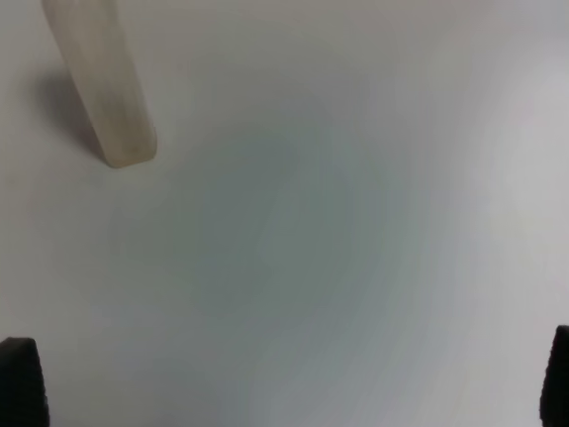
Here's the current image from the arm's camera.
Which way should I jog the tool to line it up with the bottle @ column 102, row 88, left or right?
left
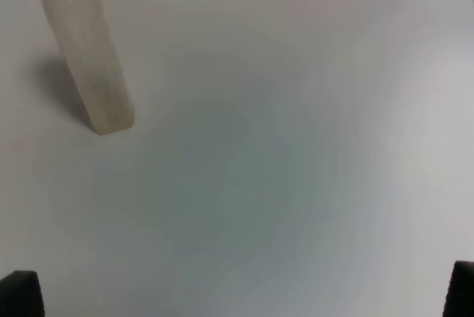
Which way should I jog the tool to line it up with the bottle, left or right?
left
